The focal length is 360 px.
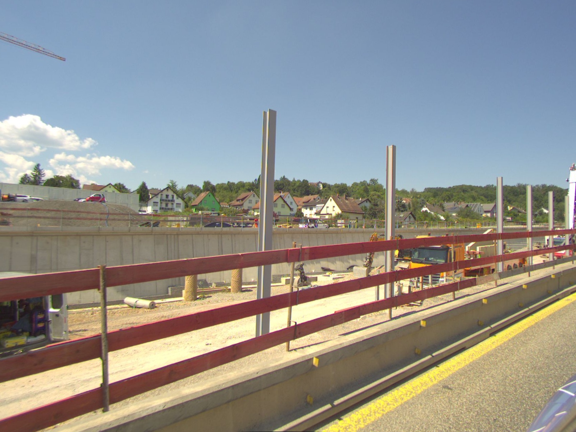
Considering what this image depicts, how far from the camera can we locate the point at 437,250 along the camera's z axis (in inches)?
936

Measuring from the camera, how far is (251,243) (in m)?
34.1

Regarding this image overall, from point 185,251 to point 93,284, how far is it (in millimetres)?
7440

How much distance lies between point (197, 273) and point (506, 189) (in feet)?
75.2

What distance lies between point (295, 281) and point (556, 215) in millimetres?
20310

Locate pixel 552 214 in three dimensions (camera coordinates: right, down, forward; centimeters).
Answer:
(1805, -14, 2466)

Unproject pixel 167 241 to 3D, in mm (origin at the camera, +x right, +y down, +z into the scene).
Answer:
(-9814, 1946, 28884)

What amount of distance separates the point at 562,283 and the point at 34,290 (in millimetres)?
14755

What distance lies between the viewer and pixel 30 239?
22.4 meters

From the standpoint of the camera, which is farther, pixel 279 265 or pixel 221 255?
pixel 279 265

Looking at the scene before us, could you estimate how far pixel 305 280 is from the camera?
32.9 meters

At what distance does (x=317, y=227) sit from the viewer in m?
39.5

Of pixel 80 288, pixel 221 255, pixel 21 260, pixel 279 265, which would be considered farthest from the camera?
pixel 279 265

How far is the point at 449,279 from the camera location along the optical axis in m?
17.7

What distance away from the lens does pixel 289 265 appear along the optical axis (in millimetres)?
36330

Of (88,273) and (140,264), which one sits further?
(140,264)

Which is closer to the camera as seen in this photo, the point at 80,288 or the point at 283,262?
the point at 80,288

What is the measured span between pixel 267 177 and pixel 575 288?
660 cm

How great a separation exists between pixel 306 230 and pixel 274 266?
615 centimetres

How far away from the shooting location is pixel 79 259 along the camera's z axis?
24031mm

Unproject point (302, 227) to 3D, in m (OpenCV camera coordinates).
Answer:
(1.54, 1.15, 37.93)

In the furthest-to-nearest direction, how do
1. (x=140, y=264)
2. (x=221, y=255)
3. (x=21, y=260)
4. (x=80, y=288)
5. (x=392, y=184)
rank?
(x=221, y=255)
(x=140, y=264)
(x=80, y=288)
(x=21, y=260)
(x=392, y=184)

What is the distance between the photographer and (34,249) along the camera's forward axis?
22.4 metres
